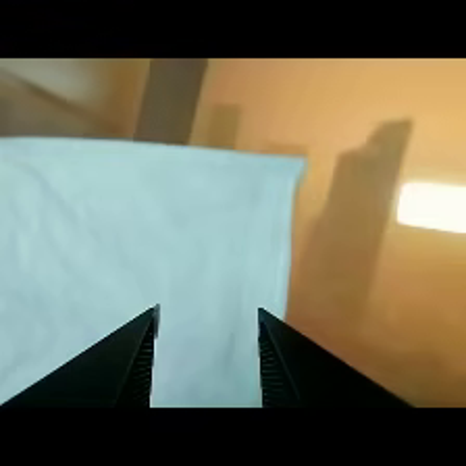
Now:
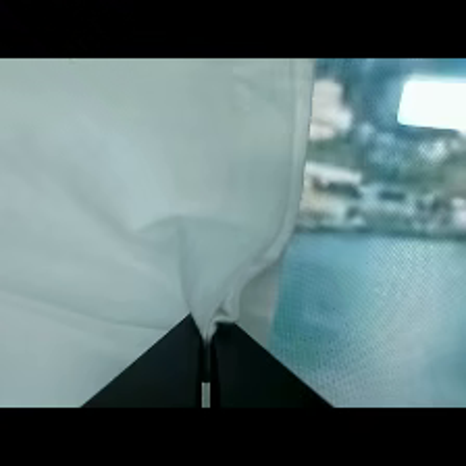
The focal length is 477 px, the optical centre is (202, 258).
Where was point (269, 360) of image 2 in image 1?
on the gripper
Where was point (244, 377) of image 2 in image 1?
on the gripper
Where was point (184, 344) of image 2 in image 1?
on the gripper
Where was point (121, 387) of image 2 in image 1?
on the gripper
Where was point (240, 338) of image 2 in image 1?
on the gripper
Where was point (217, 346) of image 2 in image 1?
on the gripper
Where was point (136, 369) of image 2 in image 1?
on the gripper
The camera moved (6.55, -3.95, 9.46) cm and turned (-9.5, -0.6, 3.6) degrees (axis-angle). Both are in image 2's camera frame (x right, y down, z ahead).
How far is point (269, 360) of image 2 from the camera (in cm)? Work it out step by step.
Match in image 1: it moves with the camera, so can't triangulate
Depth ~ 14.5 cm
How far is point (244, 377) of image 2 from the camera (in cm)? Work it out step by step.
Match in image 1: it moves with the camera, so can't triangulate
Depth ~ 13.5 cm
